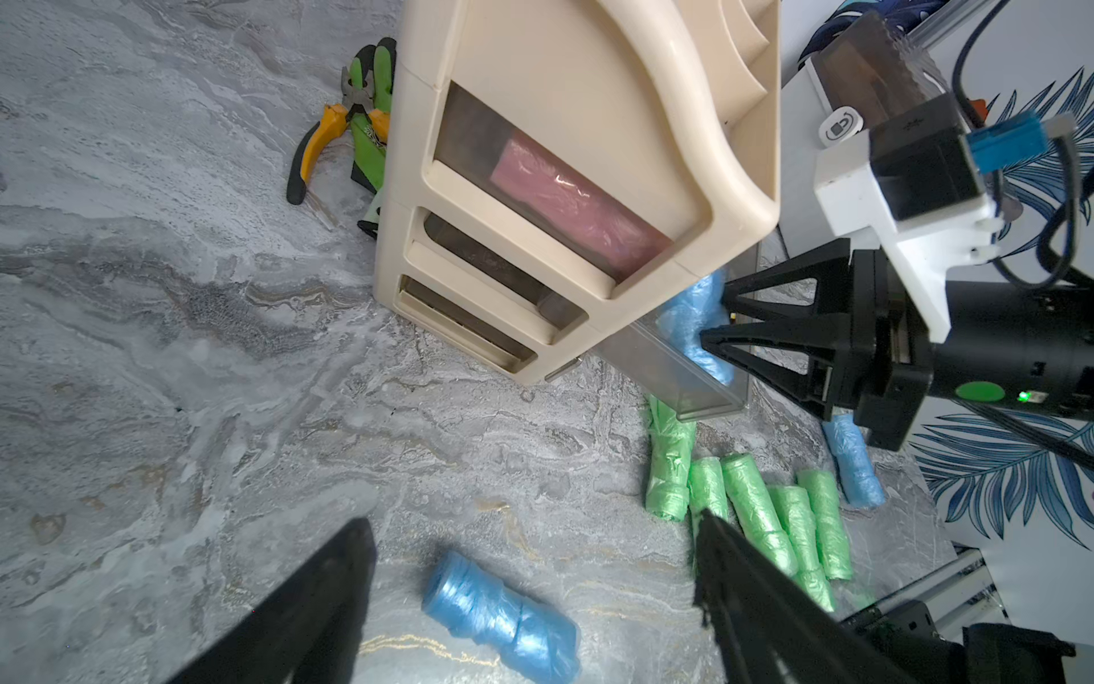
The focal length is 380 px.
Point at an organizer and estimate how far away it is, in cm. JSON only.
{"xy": [583, 172], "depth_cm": 16.3}
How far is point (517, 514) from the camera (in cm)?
31.3
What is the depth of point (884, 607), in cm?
45.0
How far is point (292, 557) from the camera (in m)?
0.25
